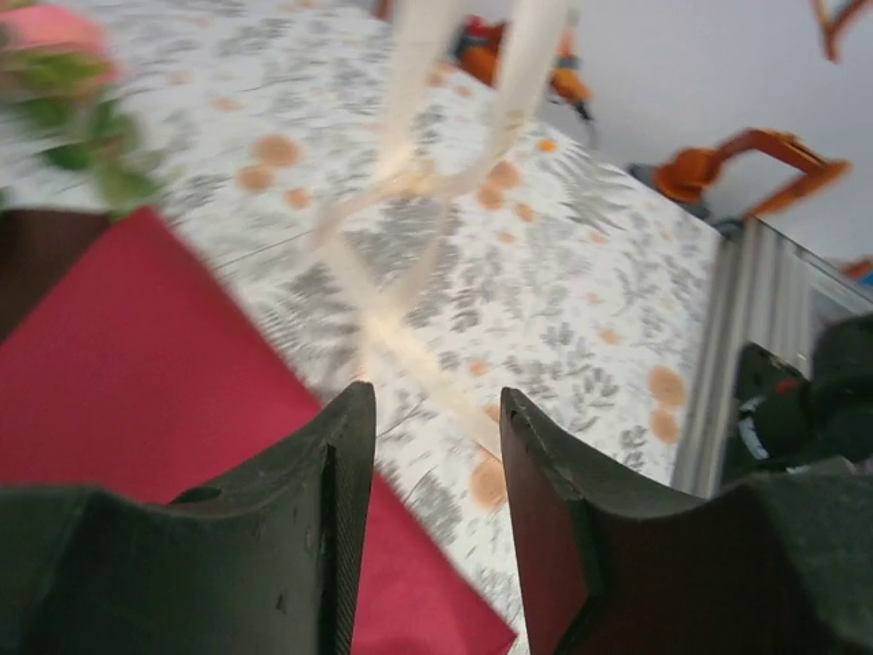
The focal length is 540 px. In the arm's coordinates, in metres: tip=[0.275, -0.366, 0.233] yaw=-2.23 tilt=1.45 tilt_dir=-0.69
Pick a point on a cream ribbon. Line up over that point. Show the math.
Cream ribbon: pixel (386, 330)
Where the gripper would land: (334, 544)
Offset right in the picture ≈ 0.023 m
Offset up in the picture ≈ 0.157 m
Picture right, in the arm's axes = (cos(yaw), sin(yaw)) = (cos(-2.23), sin(-2.23)) = (-0.612, -0.790)
Picture up, in the arm's axes = (-sin(yaw), cos(yaw)) = (0.790, -0.612)
Move = offset right * picture right + offset up * picture up = 0.023 * (-0.612, -0.790) + 0.157 * (0.790, -0.612) = (0.110, -0.114) m
Goal = tip + move = (0.275, -0.366) + (0.110, -0.114) = (0.385, -0.480) m
Distance to move = sqrt(0.110^2 + (-0.114)^2) = 0.158 m
Lined up already (within 0.02 m)? 0.158 >= 0.02, so no
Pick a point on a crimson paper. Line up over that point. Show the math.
Crimson paper: pixel (150, 410)
Where the gripper would land: (334, 544)
Offset right in the picture ≈ -0.113 m
Offset up in the picture ≈ 0.053 m
Picture right, in the arm's axes = (cos(yaw), sin(yaw)) = (cos(-2.23), sin(-2.23)) = (-0.612, -0.790)
Picture up, in the arm's axes = (-sin(yaw), cos(yaw)) = (0.790, -0.612)
Move = offset right * picture right + offset up * picture up = -0.113 * (-0.612, -0.790) + 0.053 * (0.790, -0.612) = (0.111, 0.057) m
Goal = tip + move = (0.275, -0.366) + (0.111, 0.057) = (0.386, -0.309) m
Distance to move = sqrt(0.111^2 + 0.057^2) = 0.125 m
Lined up already (within 0.02 m)? 0.125 >= 0.02, so no
